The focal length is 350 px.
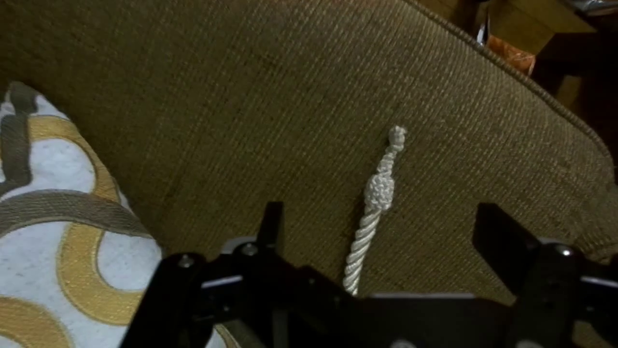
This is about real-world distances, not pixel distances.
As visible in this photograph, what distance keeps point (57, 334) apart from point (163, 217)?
9.8 cm

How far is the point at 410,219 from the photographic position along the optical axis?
25.2 centimetres

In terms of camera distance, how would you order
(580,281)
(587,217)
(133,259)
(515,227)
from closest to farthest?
(580,281) < (515,227) < (133,259) < (587,217)

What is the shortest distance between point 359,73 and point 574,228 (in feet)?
0.662

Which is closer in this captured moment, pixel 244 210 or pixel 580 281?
pixel 580 281

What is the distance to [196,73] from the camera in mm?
233

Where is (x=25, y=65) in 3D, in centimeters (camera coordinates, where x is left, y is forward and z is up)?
(20.6, 25.6, 7.9)

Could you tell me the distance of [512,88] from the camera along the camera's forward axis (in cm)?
24.5

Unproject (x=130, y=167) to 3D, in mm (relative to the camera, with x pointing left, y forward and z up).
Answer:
(137, 268, 5)

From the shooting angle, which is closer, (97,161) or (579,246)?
(97,161)

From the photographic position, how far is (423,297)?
9.6 cm

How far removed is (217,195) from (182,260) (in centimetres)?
16.0

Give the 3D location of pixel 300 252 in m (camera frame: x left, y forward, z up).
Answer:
(0.008, 0.272, -0.059)

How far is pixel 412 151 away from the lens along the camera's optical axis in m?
0.236

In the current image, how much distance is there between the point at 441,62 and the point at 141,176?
22.8 cm

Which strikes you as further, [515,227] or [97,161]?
[97,161]

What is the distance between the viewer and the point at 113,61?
0.791 feet

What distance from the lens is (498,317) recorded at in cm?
8.8

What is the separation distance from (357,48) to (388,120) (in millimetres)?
50

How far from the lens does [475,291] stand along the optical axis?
27.3 centimetres

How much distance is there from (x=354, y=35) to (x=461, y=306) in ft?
0.591

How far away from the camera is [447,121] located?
0.760ft

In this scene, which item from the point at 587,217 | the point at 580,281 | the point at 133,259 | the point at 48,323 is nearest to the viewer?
the point at 580,281
